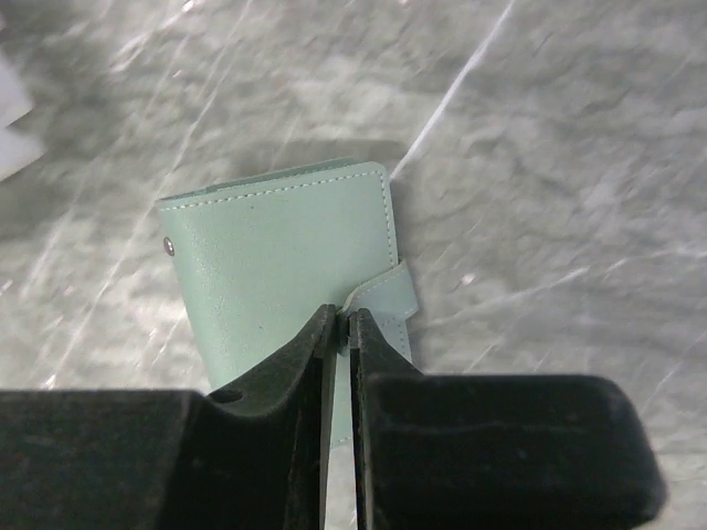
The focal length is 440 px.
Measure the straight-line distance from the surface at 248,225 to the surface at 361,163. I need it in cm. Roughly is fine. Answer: 5 centimetres.
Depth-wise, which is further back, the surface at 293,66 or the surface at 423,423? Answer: The surface at 293,66.
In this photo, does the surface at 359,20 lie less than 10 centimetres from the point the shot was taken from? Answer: No.
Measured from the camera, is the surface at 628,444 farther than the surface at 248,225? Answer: No.
